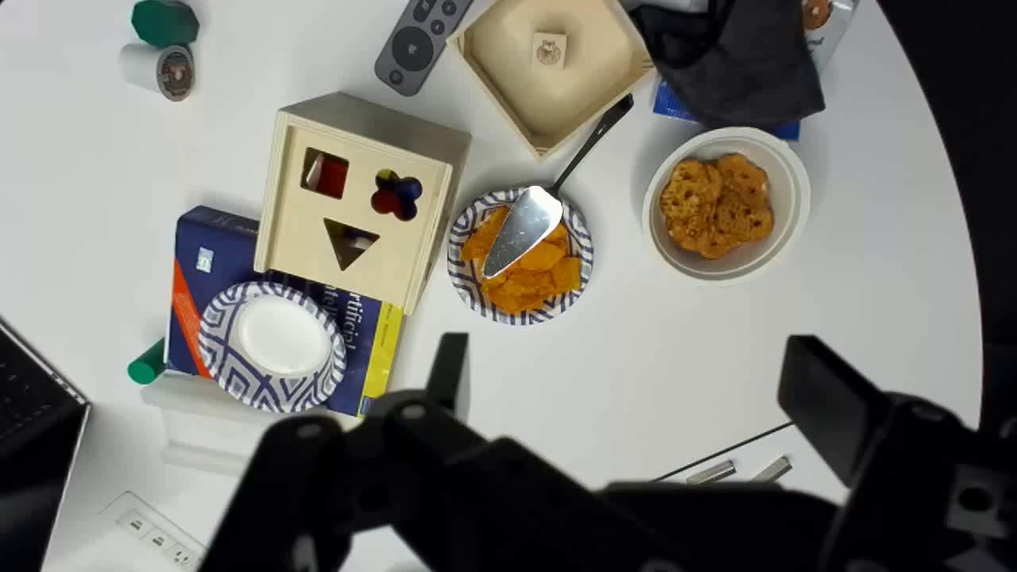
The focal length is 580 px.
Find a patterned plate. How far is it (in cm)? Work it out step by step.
Position in the image: (274, 397)
Endpoints: (199, 347), (344, 347)
Span in the image = 344 − 199 = 145 px
Physical span ≈ 15.1 cm
Depth = focal length × physical span ÷ span in the image = 580 × 15.1 ÷ 145 = 60.4 cm
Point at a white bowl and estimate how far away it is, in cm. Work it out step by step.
Position in the image: (786, 233)
Endpoints: (667, 263), (786, 144)
Span in the image = √((786 − 667)² + (263 − 144)²) = 168 px
Physical span ≈ 15.0 cm
Depth = focal length × physical span ÷ span in the image = 580 × 15.0 ÷ 168 = 51.8 cm
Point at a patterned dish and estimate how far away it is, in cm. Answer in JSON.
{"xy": [584, 246], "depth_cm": 59.2}
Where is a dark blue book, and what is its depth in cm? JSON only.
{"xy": [361, 318], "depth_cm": 61.3}
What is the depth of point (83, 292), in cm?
67.3
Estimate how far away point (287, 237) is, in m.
0.493
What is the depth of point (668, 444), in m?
0.730
